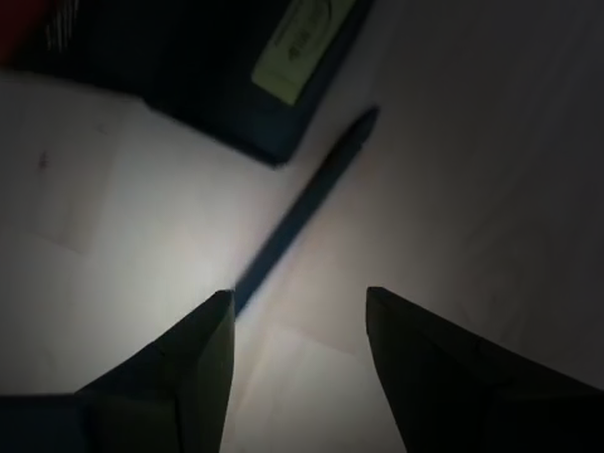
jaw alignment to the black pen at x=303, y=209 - 0.9cm to the right, 0.5cm up
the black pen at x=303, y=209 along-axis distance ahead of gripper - 6.9cm
